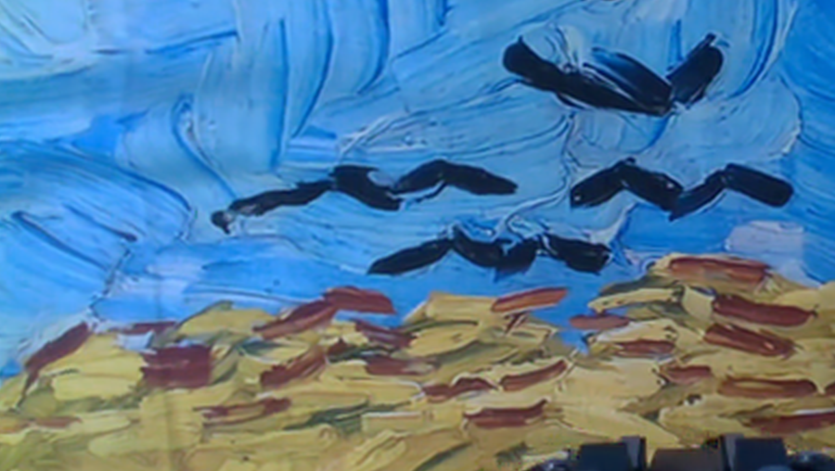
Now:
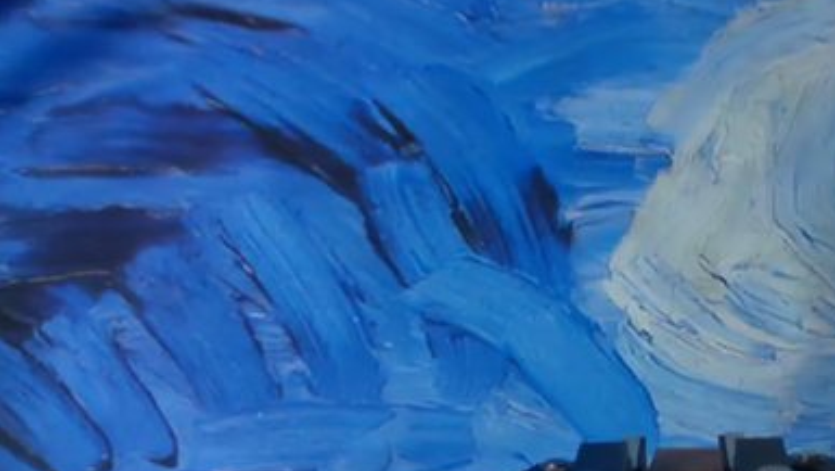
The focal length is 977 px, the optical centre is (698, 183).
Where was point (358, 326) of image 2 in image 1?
out of view
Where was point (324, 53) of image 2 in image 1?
out of view
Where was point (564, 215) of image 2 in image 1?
out of view
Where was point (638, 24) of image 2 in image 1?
out of view
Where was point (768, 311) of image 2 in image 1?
out of view
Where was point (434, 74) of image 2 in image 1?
out of view
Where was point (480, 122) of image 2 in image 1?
out of view
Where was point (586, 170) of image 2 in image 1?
out of view
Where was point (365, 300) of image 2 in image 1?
out of view
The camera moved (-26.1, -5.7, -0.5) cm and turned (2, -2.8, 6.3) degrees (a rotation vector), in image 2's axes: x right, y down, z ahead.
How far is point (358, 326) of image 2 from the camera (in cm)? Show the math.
Match in image 1: out of view, so can't triangulate
Depth ≈ 33.9 cm
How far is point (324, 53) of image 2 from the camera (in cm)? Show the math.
Match in image 1: out of view, so can't triangulate
Depth ≈ 33.0 cm
